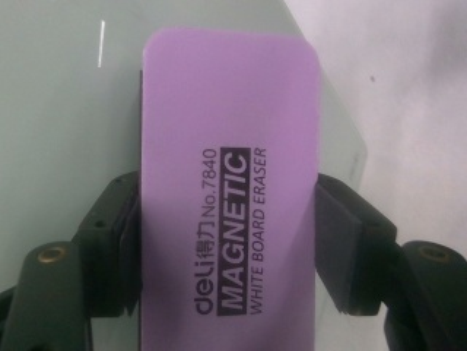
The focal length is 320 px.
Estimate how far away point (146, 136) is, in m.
0.080
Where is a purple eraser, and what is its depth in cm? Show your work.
Position in the image: (232, 82)
Edges: (140, 189), (312, 193)
Span in the image = √((312 − 140)² + (193 − 189)²) = 172 px
Real span ≈ 4.4 cm
Distance from the camera = focal length × real span / span in the image = 320 × 4.4 / 172 = 8.2 cm
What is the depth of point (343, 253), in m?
0.072
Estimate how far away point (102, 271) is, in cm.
6.6
